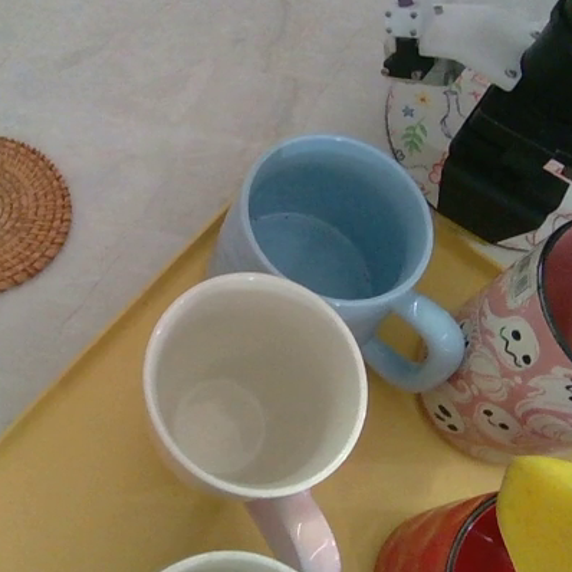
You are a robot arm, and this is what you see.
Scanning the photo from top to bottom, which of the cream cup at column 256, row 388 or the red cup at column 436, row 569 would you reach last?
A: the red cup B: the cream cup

A

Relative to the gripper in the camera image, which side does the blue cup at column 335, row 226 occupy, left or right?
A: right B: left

A

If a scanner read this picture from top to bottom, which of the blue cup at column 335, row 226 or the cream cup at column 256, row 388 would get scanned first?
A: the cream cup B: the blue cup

B

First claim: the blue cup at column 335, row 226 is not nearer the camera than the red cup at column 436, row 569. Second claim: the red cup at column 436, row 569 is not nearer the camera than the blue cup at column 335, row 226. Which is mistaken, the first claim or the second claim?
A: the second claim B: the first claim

A

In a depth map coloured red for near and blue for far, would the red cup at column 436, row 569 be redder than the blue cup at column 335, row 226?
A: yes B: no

A

